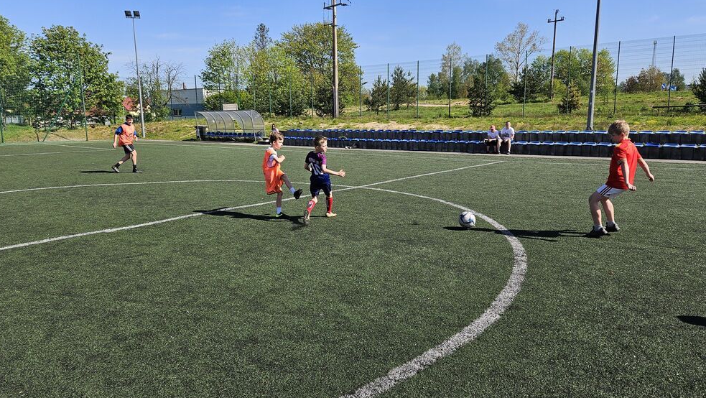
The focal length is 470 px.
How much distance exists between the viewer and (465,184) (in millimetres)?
11785

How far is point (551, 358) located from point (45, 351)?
142 inches

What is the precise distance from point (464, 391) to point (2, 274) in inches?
195

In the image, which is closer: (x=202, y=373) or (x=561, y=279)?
(x=202, y=373)

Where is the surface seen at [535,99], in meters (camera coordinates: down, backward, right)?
(-6.55, -30.81, 12.00)

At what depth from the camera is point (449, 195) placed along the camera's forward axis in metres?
10.1

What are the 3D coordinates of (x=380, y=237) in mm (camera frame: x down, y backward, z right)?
(534, -6503, 380)

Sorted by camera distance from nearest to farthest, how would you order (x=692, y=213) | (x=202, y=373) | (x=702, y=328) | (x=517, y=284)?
(x=202, y=373), (x=702, y=328), (x=517, y=284), (x=692, y=213)

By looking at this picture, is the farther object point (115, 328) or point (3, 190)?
point (3, 190)

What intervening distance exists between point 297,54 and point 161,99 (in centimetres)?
2509

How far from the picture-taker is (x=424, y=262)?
212 inches

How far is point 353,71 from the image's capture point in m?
69.3

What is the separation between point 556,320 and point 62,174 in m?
14.4

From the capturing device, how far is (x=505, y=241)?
20.6 ft

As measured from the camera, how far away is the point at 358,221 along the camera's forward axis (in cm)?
747

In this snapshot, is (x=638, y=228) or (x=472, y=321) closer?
(x=472, y=321)

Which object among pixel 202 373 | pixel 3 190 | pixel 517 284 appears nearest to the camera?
pixel 202 373

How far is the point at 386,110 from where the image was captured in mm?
36545

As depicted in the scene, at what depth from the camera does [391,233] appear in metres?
6.75

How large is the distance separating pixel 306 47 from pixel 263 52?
21.5 feet

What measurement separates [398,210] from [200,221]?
135 inches

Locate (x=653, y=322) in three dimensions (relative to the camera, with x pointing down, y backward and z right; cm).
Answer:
(100, -380, 243)

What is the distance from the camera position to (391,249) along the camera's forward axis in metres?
5.93
